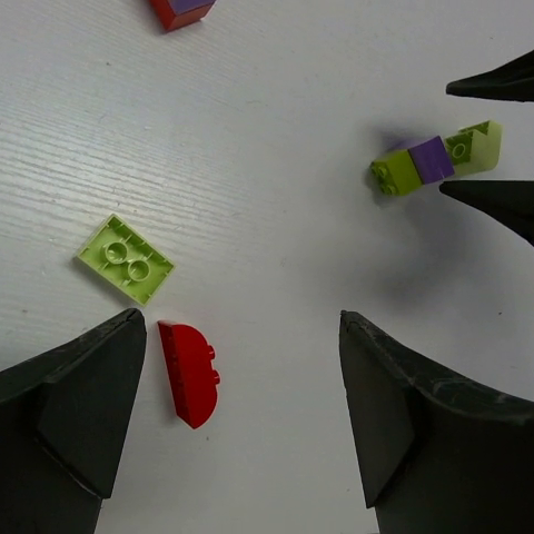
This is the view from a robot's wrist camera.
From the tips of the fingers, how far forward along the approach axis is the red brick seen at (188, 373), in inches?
Around 1.3 in
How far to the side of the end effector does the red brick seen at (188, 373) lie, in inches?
Left: 1.4 in
